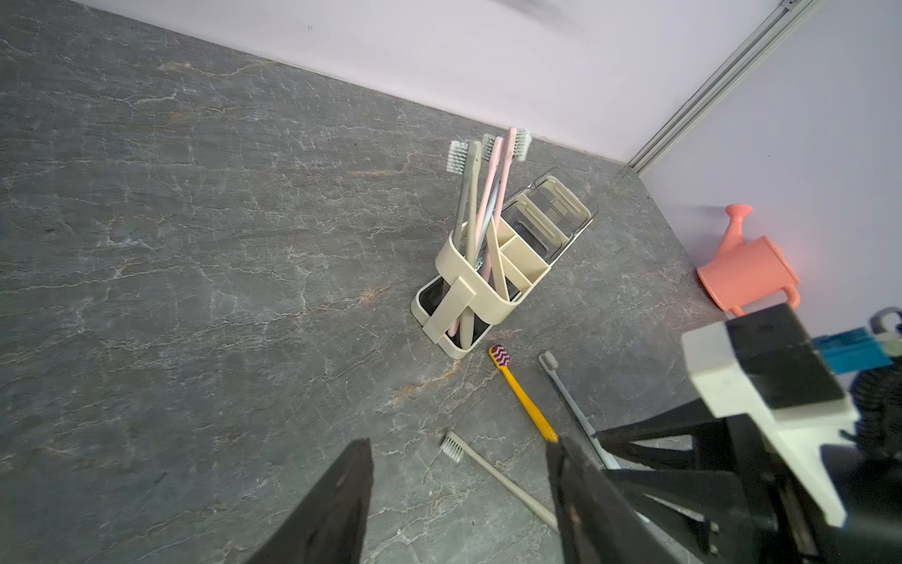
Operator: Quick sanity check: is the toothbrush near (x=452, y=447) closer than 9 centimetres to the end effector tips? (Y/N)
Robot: N
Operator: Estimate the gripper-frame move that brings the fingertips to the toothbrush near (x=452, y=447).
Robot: 0.2 centimetres left, 17.1 centimetres down and 12.9 centimetres forward
